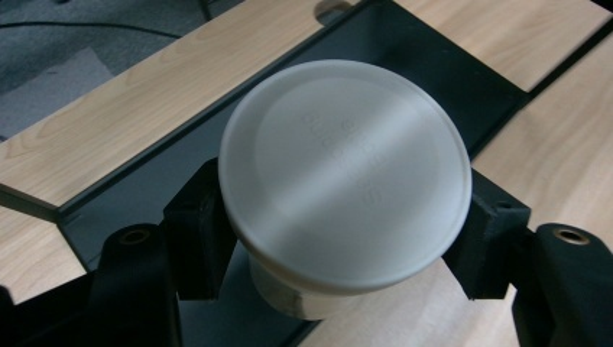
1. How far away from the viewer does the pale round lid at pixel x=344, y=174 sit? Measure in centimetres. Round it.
8 centimetres
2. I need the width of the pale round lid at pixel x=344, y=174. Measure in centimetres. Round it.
7 centimetres
